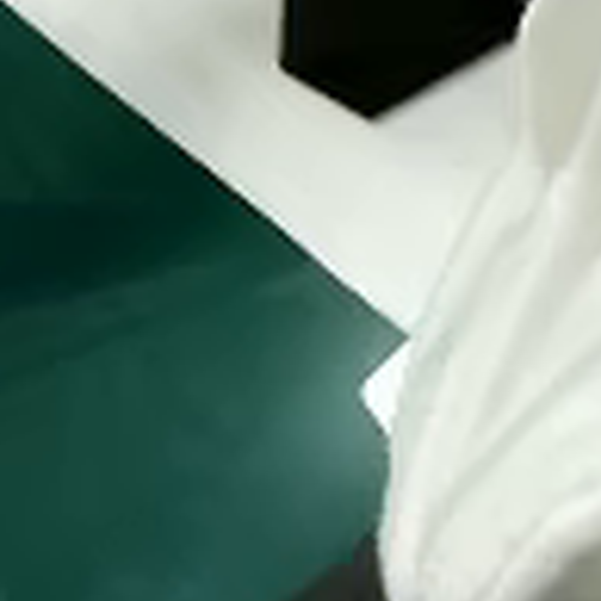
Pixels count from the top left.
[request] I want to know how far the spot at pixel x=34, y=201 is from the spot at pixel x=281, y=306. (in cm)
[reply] 11.5 centimetres
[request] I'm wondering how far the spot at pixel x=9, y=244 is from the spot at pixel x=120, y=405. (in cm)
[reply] 7.9 centimetres
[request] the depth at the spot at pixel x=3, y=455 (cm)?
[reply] 55.2 centimetres
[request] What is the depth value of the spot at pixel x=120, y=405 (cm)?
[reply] 52.5 centimetres
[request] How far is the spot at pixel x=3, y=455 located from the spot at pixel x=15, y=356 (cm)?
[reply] 3.9 centimetres
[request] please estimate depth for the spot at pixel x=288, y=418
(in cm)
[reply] 49.0 centimetres
